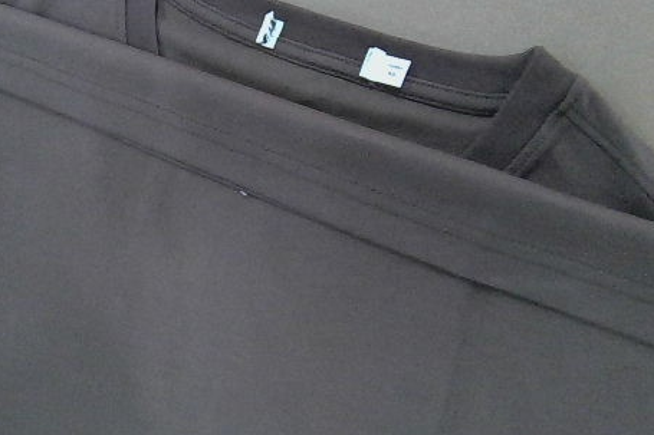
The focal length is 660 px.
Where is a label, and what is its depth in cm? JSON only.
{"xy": [385, 69], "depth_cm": 27.3}
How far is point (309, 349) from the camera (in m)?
0.299
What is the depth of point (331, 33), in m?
0.282
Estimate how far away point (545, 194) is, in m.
0.251
